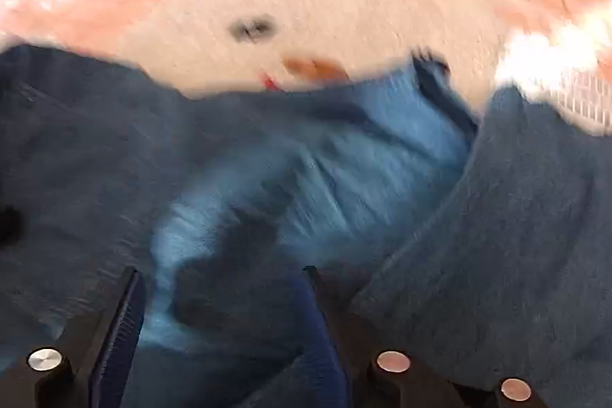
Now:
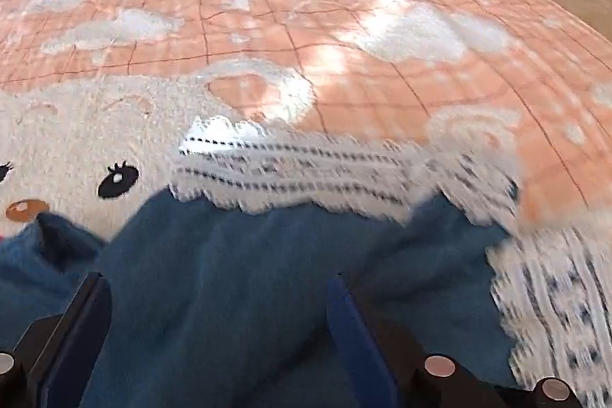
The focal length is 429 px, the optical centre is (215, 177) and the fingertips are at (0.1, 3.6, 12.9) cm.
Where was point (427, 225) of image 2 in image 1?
out of view
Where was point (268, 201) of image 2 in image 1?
[599, 128]
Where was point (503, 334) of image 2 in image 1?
out of view
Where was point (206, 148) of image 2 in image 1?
[529, 66]
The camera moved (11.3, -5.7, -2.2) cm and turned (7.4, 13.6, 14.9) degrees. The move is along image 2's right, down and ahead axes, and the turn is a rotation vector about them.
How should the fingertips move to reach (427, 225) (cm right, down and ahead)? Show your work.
Same point in image 1: out of view, so can't triangulate
Depth by eye ≈ 16.6 cm
Right of the camera ≈ 9.0 cm
Down from the camera ≈ 2.1 cm
Offset = (right, down, depth) - fingertips = (9.0, 2.1, 16.6) - (0.1, 3.6, 12.9) = (8.9, -1.5, 3.7) cm
Would closing now pinch that exact spot? no
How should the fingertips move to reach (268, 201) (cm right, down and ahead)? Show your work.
Same point in image 1: (599, 128)
Lens distortion: too large to triangulate
Depth by eye ≈ 20.8 cm
Right of the camera = (x - centre x) × depth / focal length = (268 - 215) × 20.8 / 429 = 2.6 cm
Down from the camera = (y - centre y) × depth / focal length = (201 - 177) × 20.8 / 429 = 1.2 cm
Offset = (right, down, depth) - fingertips = (2.6, 1.2, 20.8) - (0.1, 3.6, 12.9) = (2.5, -2.4, 7.9) cm
Would closing now pinch that exact spot? no
